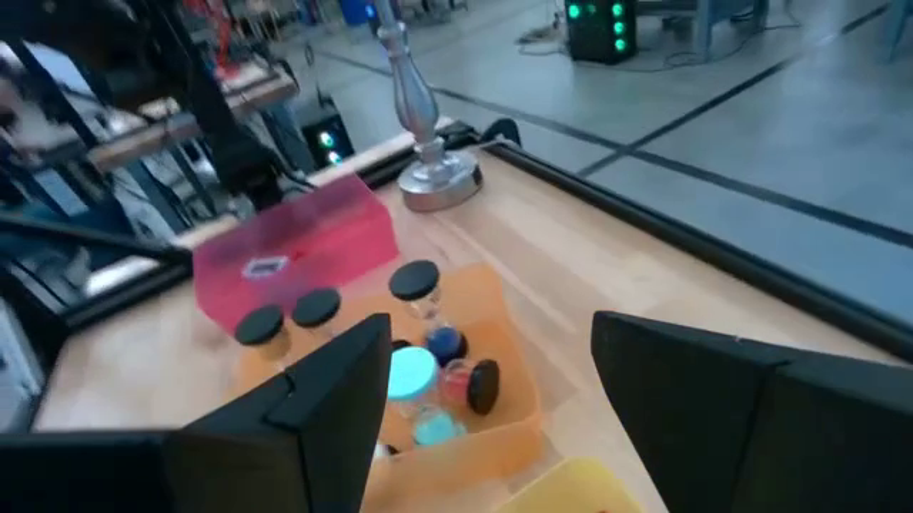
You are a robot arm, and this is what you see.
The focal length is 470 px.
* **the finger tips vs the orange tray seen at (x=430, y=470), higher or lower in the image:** higher
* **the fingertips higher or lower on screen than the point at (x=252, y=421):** higher
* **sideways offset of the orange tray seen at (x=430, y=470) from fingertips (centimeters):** left 2.8
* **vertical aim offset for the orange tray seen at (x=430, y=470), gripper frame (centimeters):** down 20.6
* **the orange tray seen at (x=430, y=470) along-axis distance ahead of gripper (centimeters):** 15.9
